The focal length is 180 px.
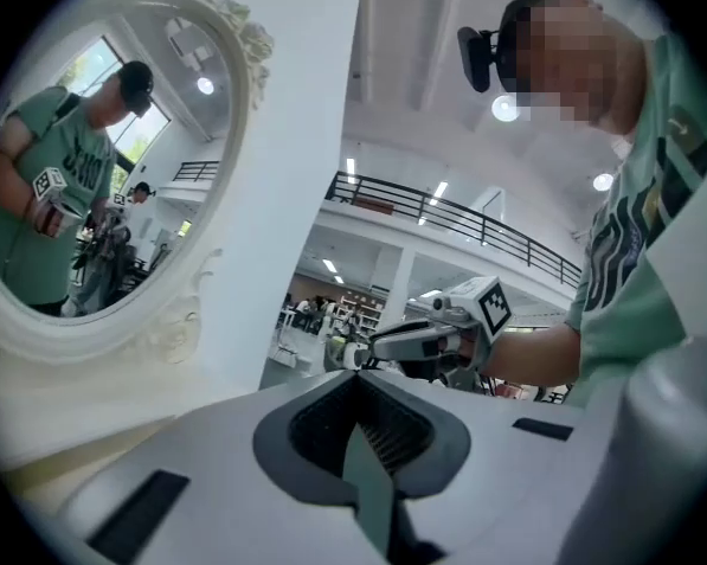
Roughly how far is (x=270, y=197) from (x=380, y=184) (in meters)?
3.123

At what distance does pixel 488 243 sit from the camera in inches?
108.39

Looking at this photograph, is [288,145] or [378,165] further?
[378,165]

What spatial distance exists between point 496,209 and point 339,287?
16.916 ft

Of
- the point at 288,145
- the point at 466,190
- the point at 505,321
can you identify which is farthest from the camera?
the point at 466,190

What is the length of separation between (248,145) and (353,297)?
5.756 m

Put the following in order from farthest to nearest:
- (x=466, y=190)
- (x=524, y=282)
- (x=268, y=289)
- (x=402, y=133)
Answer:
(x=466, y=190) → (x=402, y=133) → (x=524, y=282) → (x=268, y=289)

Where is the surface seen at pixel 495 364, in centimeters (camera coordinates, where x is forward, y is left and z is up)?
(20.2, -20.4, -11.8)

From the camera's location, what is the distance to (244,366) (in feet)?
2.117

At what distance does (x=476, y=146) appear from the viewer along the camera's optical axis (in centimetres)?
298.2

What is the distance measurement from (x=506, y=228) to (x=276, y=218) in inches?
160.40

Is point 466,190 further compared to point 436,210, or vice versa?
point 466,190

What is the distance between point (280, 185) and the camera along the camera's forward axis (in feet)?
1.784

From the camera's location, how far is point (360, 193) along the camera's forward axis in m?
3.035

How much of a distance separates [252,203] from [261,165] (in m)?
0.108

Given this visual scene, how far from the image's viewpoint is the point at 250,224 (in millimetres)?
471

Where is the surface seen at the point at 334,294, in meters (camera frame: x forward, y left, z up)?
(6.076, 0.651, -0.407)

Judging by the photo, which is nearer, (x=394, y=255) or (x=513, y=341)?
(x=513, y=341)

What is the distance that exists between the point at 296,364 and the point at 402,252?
245.3 centimetres

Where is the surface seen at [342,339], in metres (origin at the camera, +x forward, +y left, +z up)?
(1.739, 0.109, -0.571)

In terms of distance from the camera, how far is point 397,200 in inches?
129.76

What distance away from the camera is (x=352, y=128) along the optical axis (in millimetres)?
3282

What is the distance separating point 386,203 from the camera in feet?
10.780
